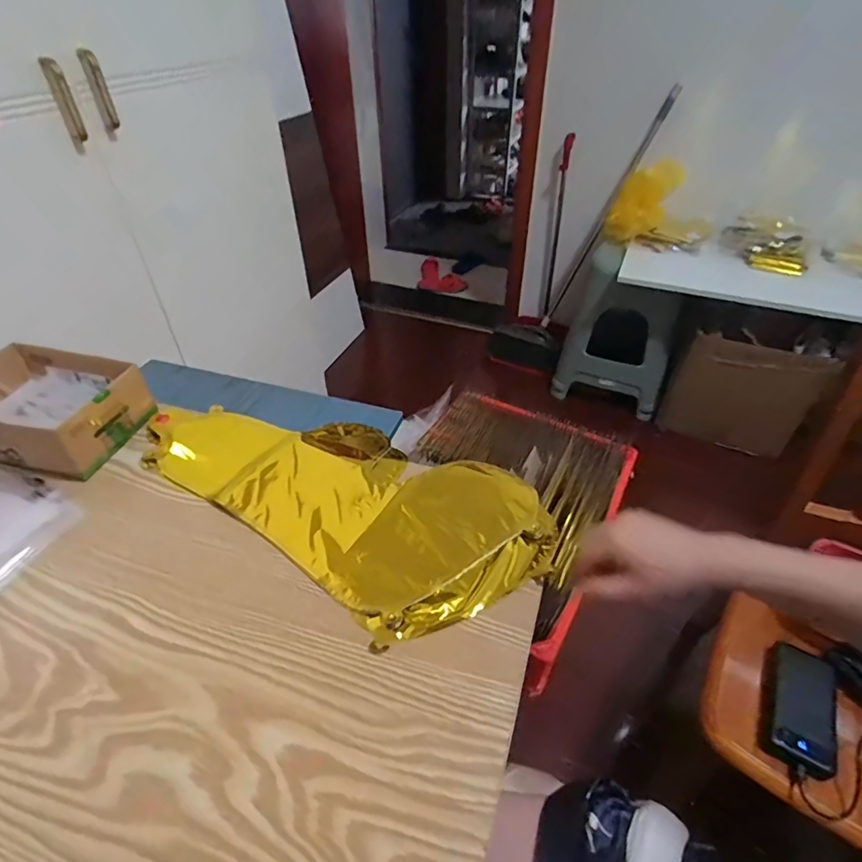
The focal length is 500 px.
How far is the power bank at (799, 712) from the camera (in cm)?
62.9
